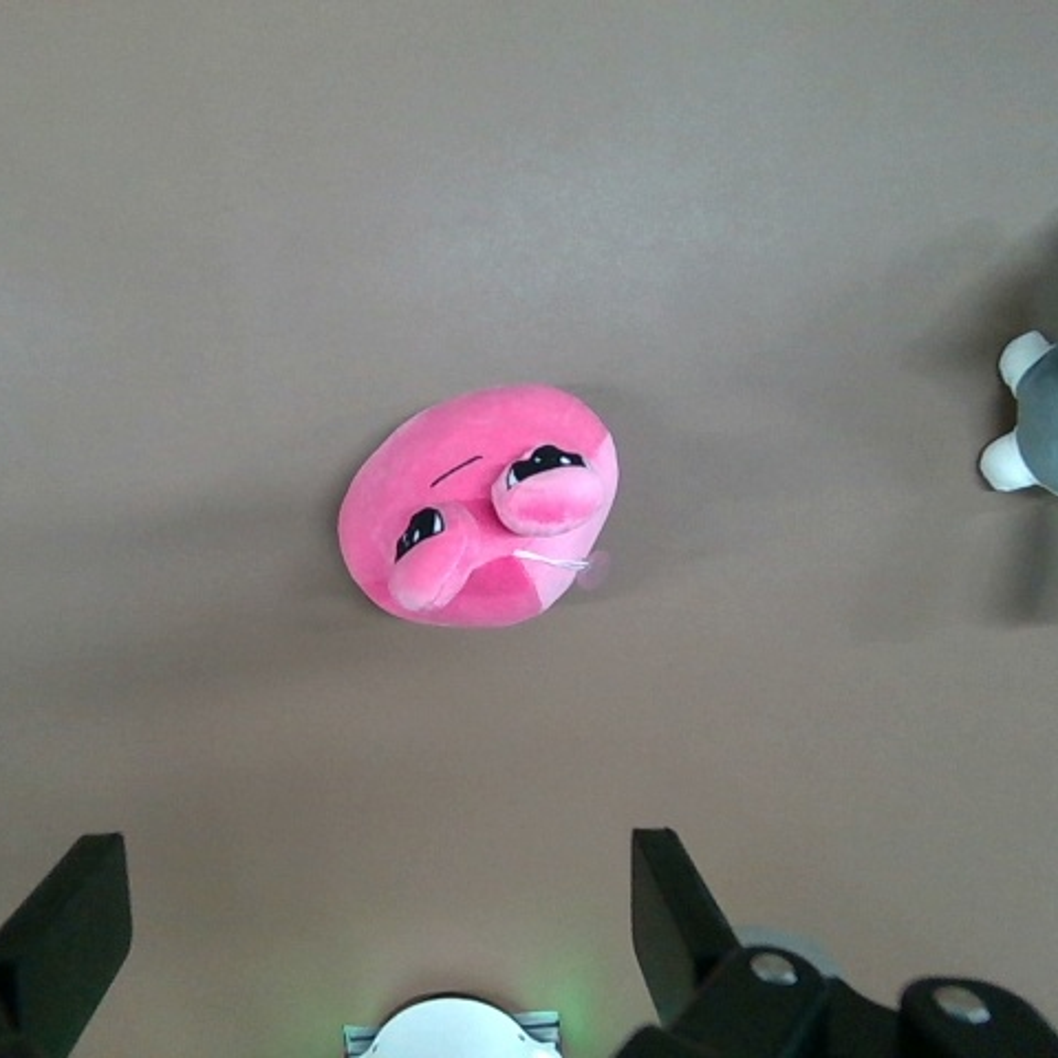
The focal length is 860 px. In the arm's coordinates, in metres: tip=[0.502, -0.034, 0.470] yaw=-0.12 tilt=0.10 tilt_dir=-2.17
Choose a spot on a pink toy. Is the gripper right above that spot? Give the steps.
Pink toy: pixel (472, 516)
Where the gripper would land: (434, 538)
Offset right in the image ≈ 0.019 m
Offset up in the image ≈ 0.006 m
Image right, in the arm's axes = (cos(yaw), sin(yaw)) = (cos(-0.12), sin(-0.12)) = (0.993, -0.120)
Image up, in the arm's axes = (-sin(yaw), cos(yaw)) = (0.120, 0.993)
Move = offset right × image right + offset up × image up = 0.019 × (0.993, -0.120) + 0.006 × (0.120, 0.993) = (0.020, 0.004) m
Target = tip + move = (0.502, -0.034) + (0.020, 0.004) = (0.522, -0.030) m
Length of the move = √(0.020² + 0.004²) = 0.02040 m
Lined up (within 0.02 m)? 0.02040 ≥ 0.02, so no
